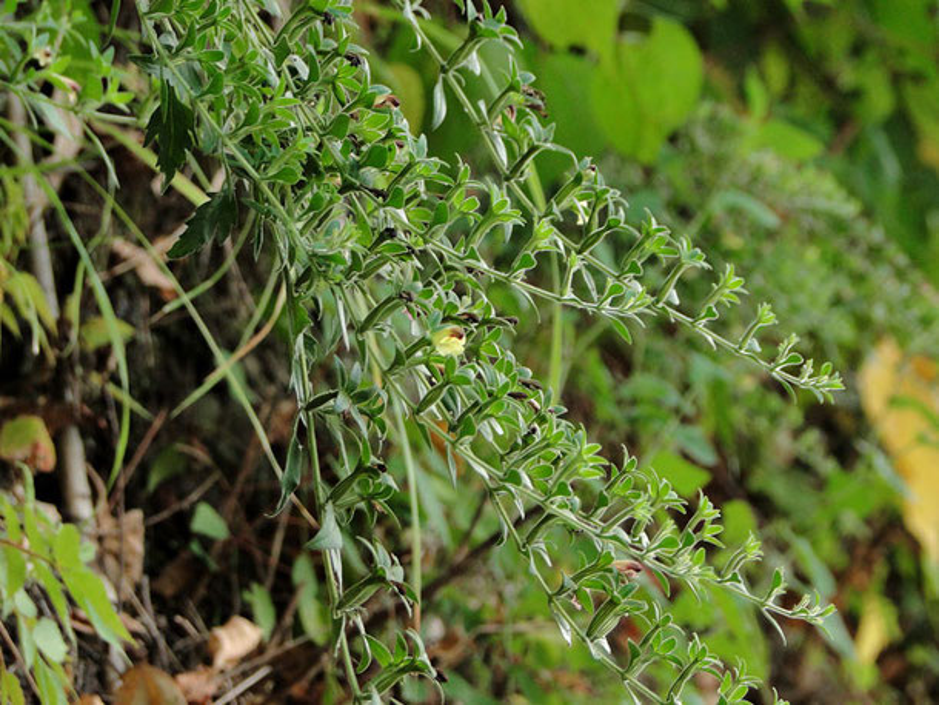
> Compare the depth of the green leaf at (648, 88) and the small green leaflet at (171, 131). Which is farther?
Looks like the green leaf.
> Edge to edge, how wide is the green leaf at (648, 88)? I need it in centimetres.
Best guess: 4.3 cm.
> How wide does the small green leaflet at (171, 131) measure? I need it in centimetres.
Around 1.2 cm, I'd say.
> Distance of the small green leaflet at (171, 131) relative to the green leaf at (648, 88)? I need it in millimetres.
It's about 334 mm.
